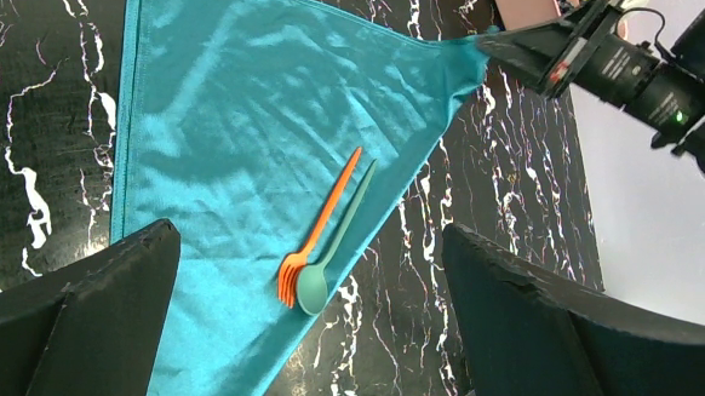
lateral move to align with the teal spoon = left: 0.6 cm
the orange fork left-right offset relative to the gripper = left: 2.0 cm
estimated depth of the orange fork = 41.9 cm
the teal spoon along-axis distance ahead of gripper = 11.3 cm
